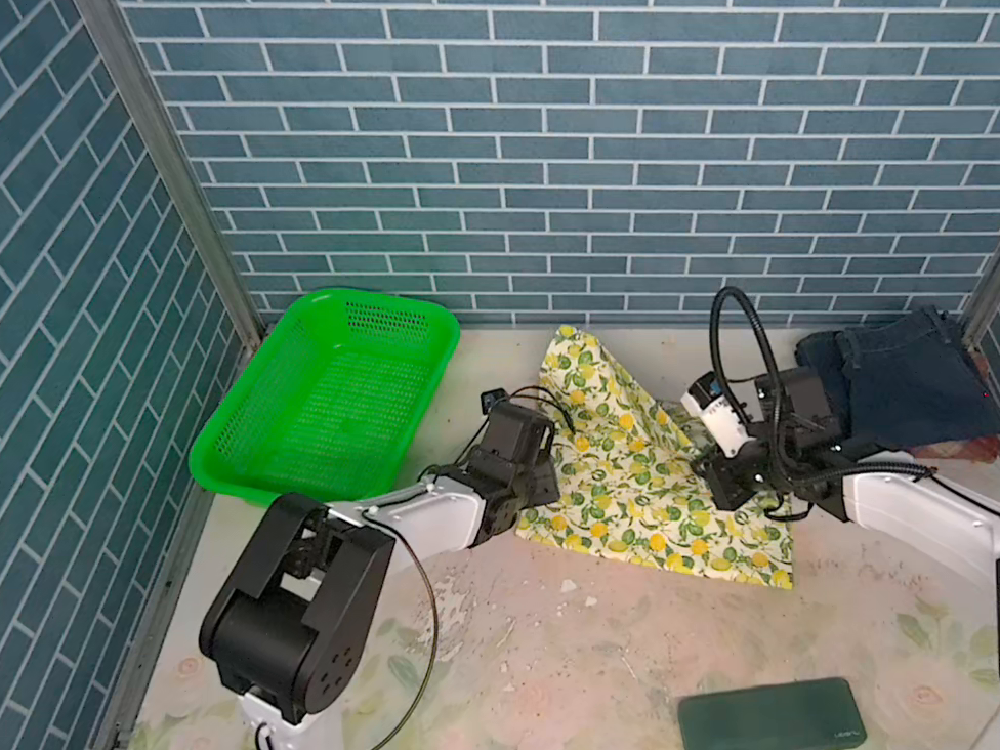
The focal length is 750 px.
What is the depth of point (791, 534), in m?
0.994
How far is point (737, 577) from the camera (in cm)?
95.0
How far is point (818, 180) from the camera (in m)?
1.066
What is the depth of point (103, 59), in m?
0.897
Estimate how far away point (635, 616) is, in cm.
92.8
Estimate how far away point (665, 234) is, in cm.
113.8
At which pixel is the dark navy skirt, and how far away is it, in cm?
(917, 379), 109.4 cm
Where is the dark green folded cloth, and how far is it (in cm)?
(817, 714), 84.1 cm
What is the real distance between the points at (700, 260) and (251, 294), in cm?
72.6
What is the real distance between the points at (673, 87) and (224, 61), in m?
0.561
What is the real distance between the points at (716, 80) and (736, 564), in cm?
61.6
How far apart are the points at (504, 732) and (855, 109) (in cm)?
88.1
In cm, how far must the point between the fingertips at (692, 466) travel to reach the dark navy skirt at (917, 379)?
39.9
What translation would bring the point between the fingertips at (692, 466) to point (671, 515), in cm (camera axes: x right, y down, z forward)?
-1.8, 7.1, 6.0
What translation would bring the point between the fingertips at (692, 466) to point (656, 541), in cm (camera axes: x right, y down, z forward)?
-4.0, 10.1, 4.4
